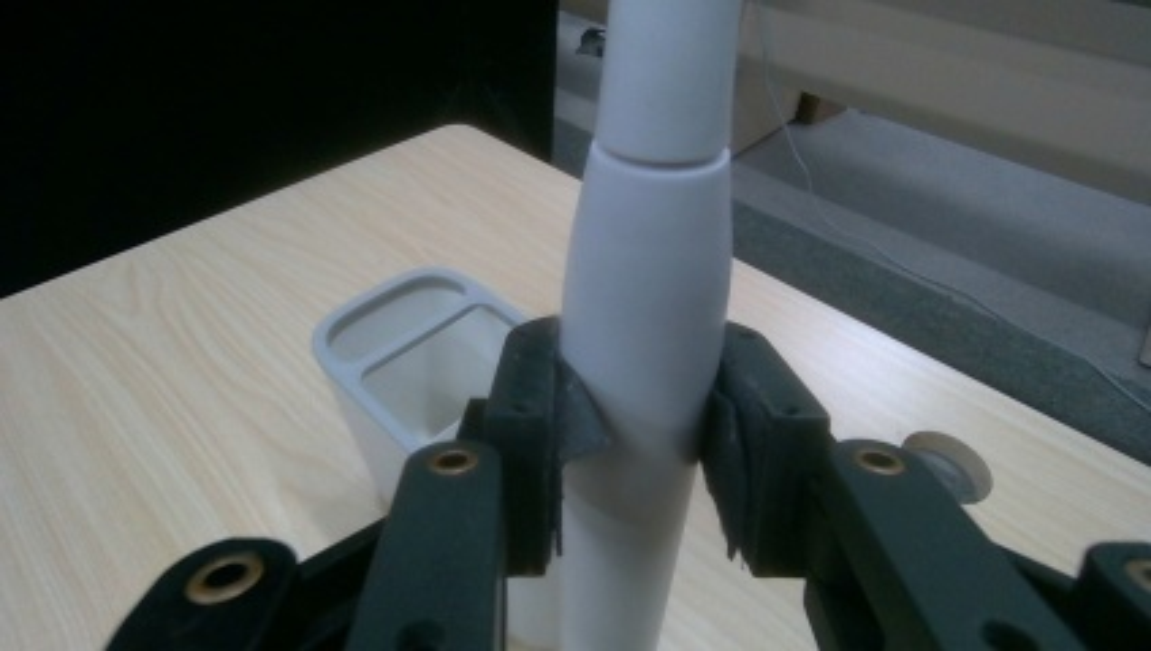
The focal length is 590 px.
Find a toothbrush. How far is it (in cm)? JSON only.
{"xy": [650, 272], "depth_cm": 7.8}
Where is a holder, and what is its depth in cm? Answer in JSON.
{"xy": [408, 337], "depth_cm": 25.1}
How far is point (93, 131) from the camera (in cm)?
82.3
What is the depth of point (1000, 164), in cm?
197.0
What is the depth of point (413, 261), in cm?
46.6
